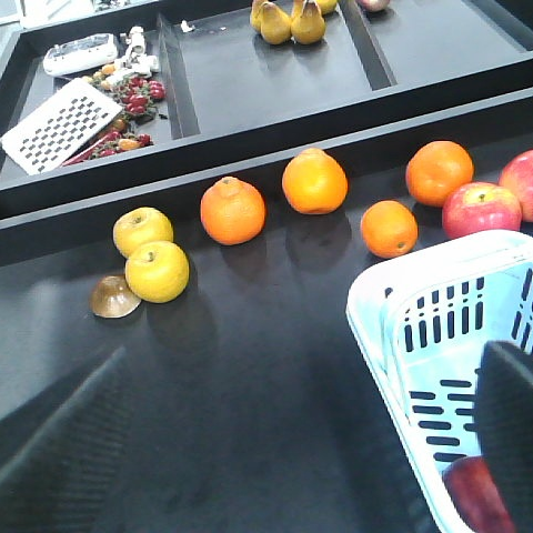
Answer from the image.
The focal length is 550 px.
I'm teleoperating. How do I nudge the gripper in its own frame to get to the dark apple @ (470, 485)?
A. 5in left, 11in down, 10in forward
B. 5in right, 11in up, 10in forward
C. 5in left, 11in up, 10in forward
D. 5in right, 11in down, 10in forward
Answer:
D. 5in right, 11in down, 10in forward
